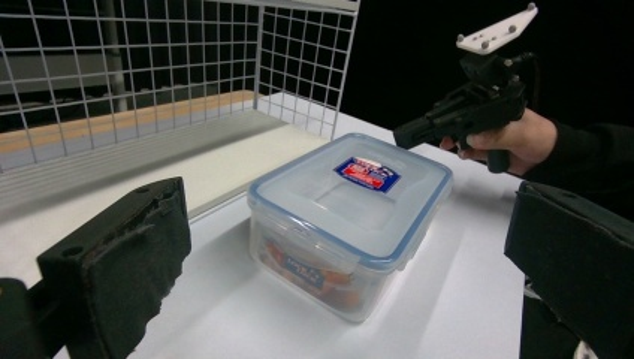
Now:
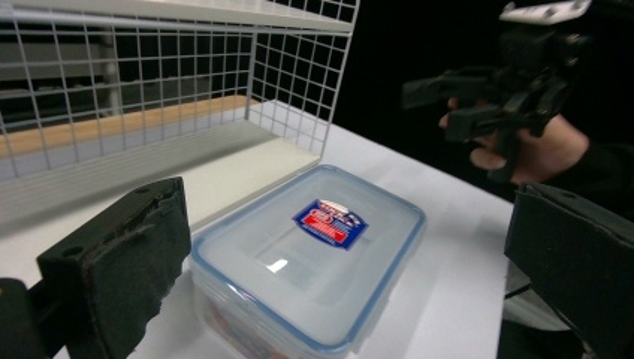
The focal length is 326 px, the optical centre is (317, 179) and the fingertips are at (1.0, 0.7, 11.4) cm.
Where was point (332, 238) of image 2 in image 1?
[371, 184]
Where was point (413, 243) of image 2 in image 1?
[445, 192]
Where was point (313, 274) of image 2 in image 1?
[358, 209]
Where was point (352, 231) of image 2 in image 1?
[387, 179]
